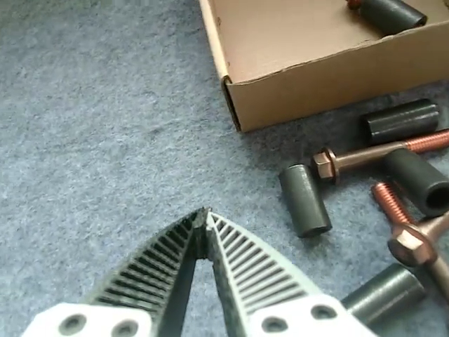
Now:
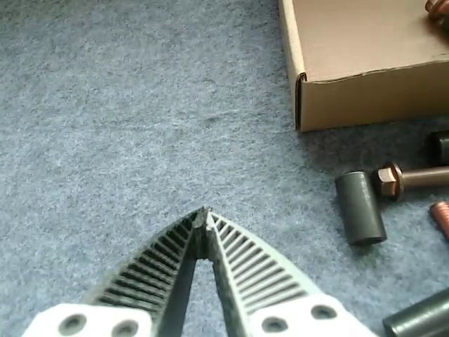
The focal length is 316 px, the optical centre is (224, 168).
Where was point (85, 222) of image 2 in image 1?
[38, 252]
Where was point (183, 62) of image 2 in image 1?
[121, 77]
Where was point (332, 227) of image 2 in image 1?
[282, 223]
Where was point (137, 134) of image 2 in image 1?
[83, 155]
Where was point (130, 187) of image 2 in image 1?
[80, 210]
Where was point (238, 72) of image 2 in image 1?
[176, 81]
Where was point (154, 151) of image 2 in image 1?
[102, 170]
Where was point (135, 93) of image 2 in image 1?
[76, 113]
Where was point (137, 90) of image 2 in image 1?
[78, 110]
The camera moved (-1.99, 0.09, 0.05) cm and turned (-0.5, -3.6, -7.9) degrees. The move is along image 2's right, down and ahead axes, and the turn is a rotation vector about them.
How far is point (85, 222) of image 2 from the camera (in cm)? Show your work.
Same point in image 1: (38, 252)
Lens distortion: small
Without the rotation = (38, 252) rotated by (0.5, 3.6, 7.9) degrees = (55, 222)
Shift in x = 55 - 85 = -30 px
Pixels from centre = 55 - 224 = -169 px
Depth = (focal length * move right - pixels from centre * move ahead) / shift = (316 * (-1.99) - (-169) * 0.05) / (-30) = (-628.84 - (-8.45)) / (-30) = -620.39 / (-30) = 20.7 cm
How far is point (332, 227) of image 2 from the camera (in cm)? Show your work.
Same point in image 1: (282, 223)
Lens distortion: small
Without the rotation = (282, 223) rotated by (0.5, 3.6, 7.9) degrees = (295, 230)
Shift in x = 295 - 332 = -37 px
Pixels from centre = 295 - 224 = 71 px
Depth = (focal length * move right - pixels from centre * move ahead) / shift = (316 * (-1.99) - 71 * 0.05) / (-37) = (-628.84 - 3.55) / (-37) = -632.39 / (-37) = 17.1 cm
